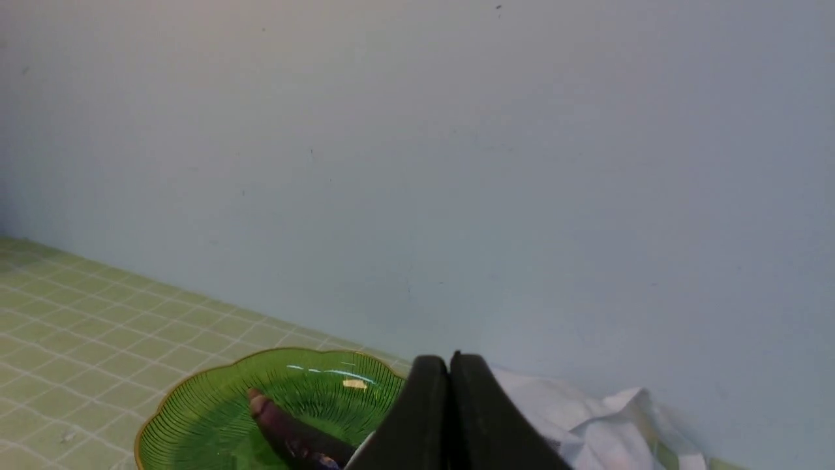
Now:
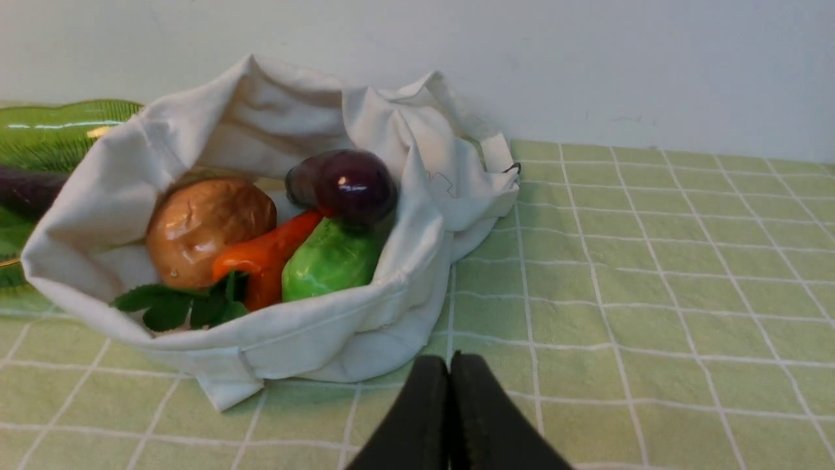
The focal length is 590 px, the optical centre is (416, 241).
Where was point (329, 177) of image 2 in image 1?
out of view
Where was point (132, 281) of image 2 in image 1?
out of view
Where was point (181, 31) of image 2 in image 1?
[425, 300]
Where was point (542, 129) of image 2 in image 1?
[744, 452]
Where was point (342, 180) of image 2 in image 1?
out of view
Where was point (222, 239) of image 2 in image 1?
out of view
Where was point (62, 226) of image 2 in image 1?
out of view
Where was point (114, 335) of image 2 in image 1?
out of view
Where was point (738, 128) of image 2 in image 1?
out of view
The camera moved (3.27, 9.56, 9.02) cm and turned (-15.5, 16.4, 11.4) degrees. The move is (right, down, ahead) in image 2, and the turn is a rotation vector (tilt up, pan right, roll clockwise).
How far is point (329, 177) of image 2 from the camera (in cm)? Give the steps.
In image 1: out of view, so can't triangulate
Estimated depth: about 32.4 cm
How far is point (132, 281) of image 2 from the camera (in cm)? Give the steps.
In image 1: out of view, so can't triangulate
Estimated depth: about 34.7 cm
